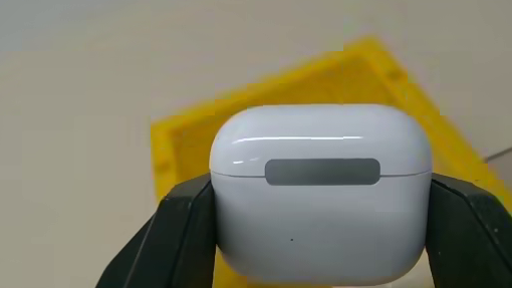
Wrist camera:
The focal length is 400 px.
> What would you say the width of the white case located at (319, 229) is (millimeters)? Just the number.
46
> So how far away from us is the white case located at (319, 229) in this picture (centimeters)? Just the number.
8.5
